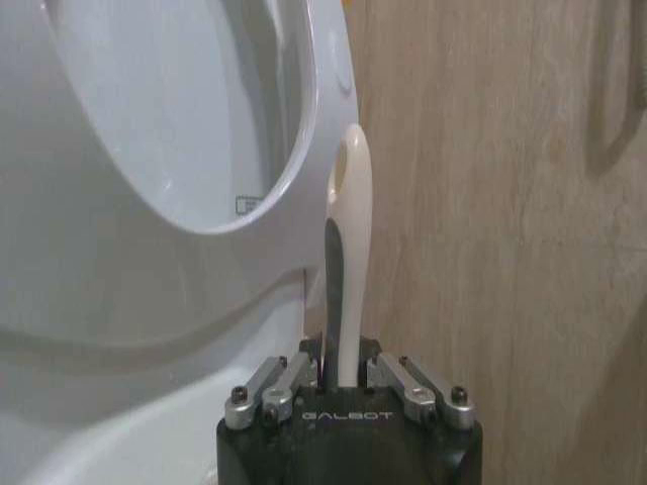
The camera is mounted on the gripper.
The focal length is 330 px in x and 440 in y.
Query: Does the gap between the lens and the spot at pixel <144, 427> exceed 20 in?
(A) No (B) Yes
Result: (A) No
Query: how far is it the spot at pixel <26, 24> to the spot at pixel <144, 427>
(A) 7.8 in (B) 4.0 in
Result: (A) 7.8 in
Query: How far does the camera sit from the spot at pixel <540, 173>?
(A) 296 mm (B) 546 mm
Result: (B) 546 mm
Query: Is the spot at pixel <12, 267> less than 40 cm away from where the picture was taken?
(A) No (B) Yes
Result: (B) Yes
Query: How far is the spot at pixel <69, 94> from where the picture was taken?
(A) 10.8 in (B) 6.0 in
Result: (B) 6.0 in
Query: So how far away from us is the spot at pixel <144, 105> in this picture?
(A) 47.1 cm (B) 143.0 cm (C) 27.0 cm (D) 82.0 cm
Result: (C) 27.0 cm
